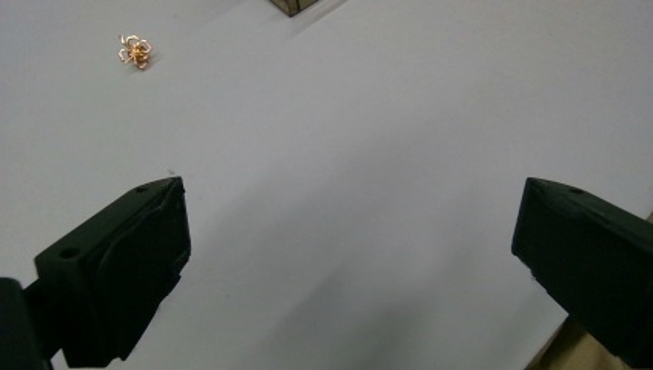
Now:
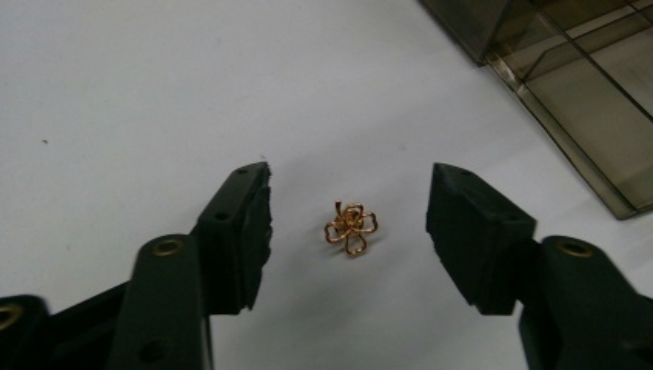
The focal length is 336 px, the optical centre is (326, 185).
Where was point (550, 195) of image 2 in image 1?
[258, 17]
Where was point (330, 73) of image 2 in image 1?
out of view
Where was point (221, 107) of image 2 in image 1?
[64, 24]
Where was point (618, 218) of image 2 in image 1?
[292, 17]
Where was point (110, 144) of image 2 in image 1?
out of view
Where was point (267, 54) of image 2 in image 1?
out of view
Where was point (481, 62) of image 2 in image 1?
out of view
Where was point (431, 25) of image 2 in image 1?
out of view
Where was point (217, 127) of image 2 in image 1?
[62, 35]
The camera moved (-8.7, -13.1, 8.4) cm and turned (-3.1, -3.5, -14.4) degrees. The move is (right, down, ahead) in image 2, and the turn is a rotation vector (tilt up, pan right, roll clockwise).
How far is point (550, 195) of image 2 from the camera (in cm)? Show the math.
Match in image 1: (258, 17)
Lens distortion: small
Corrected for the turn = (258, 17) rotated by (3.1, 3.5, 14.4) degrees = (324, -14)
Parallax in x = 324 - 550 = -226 px
Pixels from centre = 324 - 326 = -2 px
Depth = (focal length · move right - pixels from centre · move ahead) / parallax = (336 · (-8.7) - (-2) · 8.4) / (-226) = (-2923.2 - (-16.8)) / (-226) = -2906.4 / (-226) = 12.9 cm
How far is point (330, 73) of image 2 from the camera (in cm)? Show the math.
Match in image 1: out of view, so can't triangulate
Estimated depth ≈ 15.7 cm
